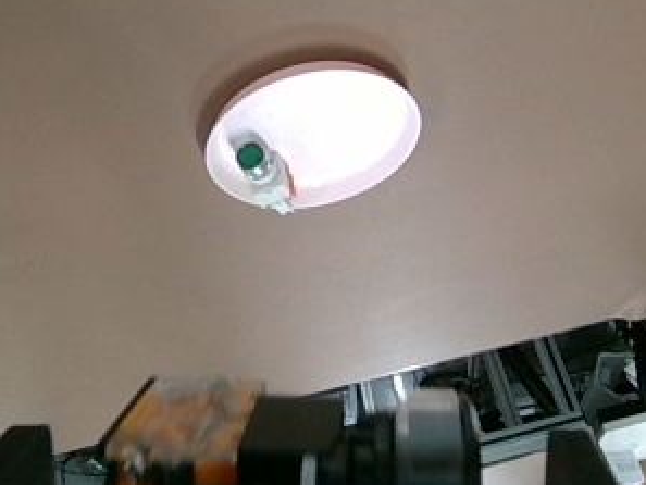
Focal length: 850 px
(1) Depth of the surface at (283, 231) from the viewer, in millimetres?
Solution: 854 mm
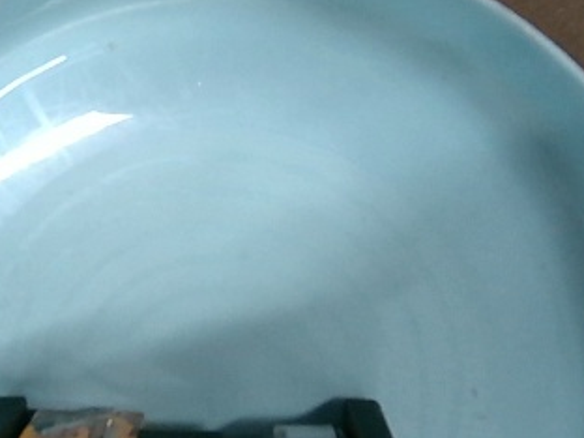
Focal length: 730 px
(2) Depth of the surface at (201, 36) from the viewer, in millimetres?
Solution: 134 mm
